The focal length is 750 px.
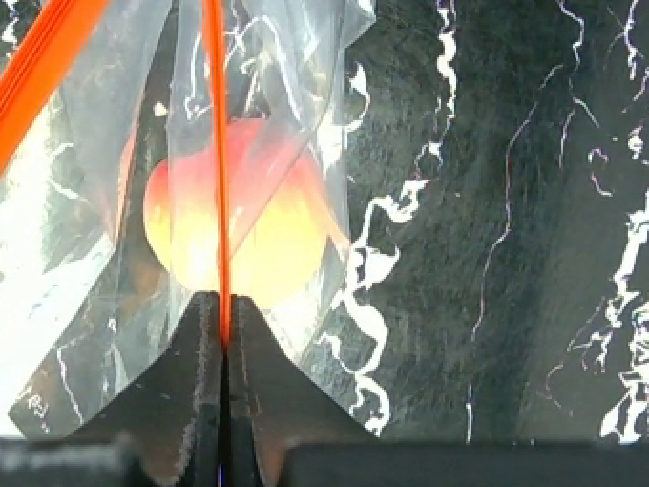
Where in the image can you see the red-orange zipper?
(42, 54)

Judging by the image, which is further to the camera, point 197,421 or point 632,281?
point 632,281

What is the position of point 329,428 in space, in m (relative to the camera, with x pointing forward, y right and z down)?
(0.085, 0.000, 0.021)

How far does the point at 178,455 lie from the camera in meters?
0.073

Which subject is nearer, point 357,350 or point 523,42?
point 523,42

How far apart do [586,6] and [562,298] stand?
0.432 feet

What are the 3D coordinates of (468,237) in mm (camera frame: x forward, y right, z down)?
(355, 65, -3)

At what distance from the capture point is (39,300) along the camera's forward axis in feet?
1.222

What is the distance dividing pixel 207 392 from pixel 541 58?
0.281 metres

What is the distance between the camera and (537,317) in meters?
0.367

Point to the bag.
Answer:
(281, 226)

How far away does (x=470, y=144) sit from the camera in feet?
1.128

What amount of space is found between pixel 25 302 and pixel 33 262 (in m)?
0.021

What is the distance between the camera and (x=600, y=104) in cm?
34.2

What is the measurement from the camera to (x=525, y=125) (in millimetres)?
343

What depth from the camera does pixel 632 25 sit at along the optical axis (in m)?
0.334

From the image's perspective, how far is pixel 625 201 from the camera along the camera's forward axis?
354mm

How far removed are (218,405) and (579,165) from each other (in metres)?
0.287

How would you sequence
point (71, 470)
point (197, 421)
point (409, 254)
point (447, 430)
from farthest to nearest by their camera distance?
point (447, 430), point (409, 254), point (197, 421), point (71, 470)
